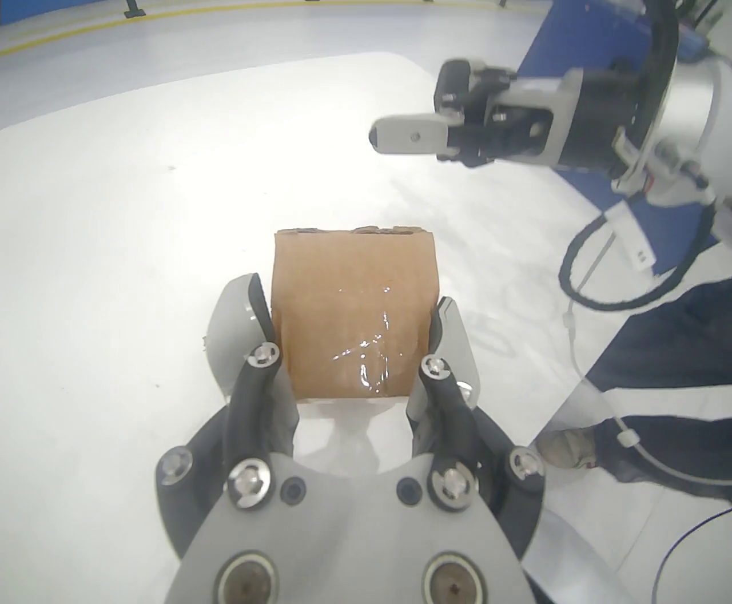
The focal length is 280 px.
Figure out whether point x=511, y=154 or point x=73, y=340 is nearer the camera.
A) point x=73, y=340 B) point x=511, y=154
B
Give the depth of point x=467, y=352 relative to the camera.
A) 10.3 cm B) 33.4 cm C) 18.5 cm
A
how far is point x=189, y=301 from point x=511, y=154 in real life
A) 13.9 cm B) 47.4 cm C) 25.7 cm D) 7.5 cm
C
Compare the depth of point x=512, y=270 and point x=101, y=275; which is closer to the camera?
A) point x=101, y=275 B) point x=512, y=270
A
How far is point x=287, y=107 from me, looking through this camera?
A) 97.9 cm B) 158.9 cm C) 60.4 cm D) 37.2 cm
D
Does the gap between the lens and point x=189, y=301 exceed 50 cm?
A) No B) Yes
A
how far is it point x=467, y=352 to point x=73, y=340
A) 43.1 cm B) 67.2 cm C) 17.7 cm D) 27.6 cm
D
